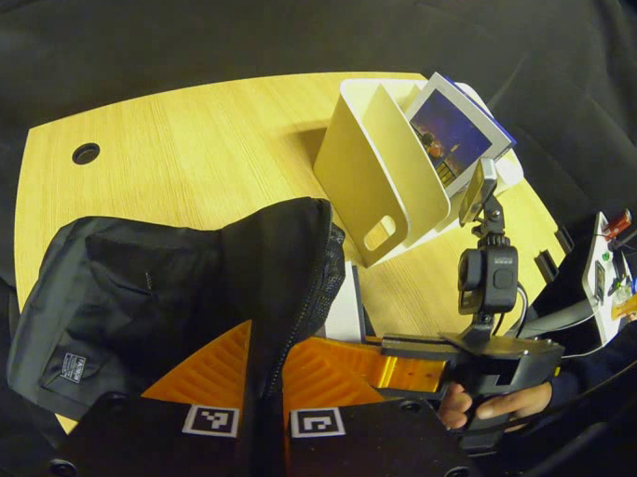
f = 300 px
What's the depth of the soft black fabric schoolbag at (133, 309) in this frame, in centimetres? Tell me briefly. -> Approximately 28.1 cm.
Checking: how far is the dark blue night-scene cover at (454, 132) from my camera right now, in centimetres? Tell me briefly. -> 37.2 cm.
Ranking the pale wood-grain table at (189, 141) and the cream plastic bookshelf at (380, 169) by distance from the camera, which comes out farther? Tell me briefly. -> The farther one is the pale wood-grain table.
